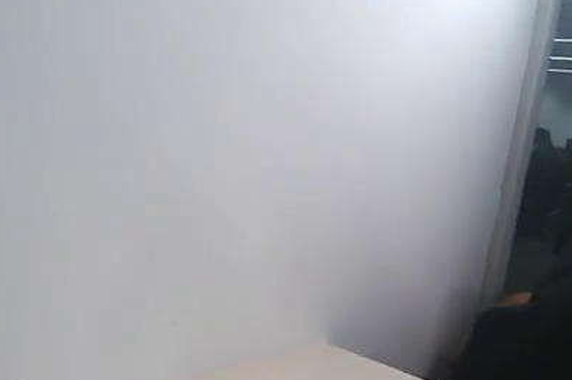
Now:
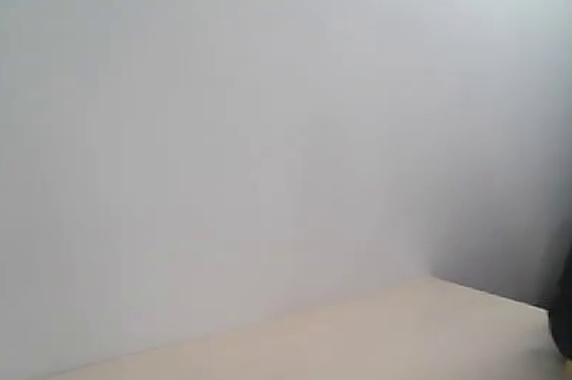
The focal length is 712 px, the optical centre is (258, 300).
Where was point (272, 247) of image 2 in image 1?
[165, 311]
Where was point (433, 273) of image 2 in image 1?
[329, 339]
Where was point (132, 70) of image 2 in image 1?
[19, 124]
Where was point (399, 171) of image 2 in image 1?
[299, 238]
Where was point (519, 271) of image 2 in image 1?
[410, 341]
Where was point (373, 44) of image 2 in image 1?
[277, 112]
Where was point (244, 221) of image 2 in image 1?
[136, 284]
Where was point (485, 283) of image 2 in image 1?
[379, 349]
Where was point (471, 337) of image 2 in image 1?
out of view
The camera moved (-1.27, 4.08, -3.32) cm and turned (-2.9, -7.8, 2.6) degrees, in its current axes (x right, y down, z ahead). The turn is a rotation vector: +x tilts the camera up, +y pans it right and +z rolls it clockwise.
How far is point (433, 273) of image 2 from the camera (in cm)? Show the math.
Same point in image 1: (329, 339)
Lens distortion: small
With the camera's turn undone = (329, 339) rotated by (2.9, 7.8, -2.6) degrees = (430, 298)
Disparity in y = 298 - 273 = 25 px
Pixels from centre = 298 - 300 = -2 px
Depth = (focal length * move down - pixels from centre * move ahead) / disparity = (712 * 4.08 - (-2) * (-3.32)) / 25 = (2904.96 - 6.64) / 25 = 2898.32 / 25 = 115.9 cm
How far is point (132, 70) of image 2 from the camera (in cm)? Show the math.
Same point in image 1: (19, 124)
Lens distortion: small
With the camera's turn undone = (19, 124) rotated by (2.9, 7.8, -2.6) degrees = (112, 101)
Disparity in y = 101 - 70 = 31 px
Pixels from centre = 101 - 300 = -199 px
Depth = (focal length * move down - pixels from centre * move ahead) / disparity = (712 * 4.08 - (-199) * (-3.32)) / 31 = (2904.96 - 660.68) / 31 = 2244.28 / 31 = 72.4 cm
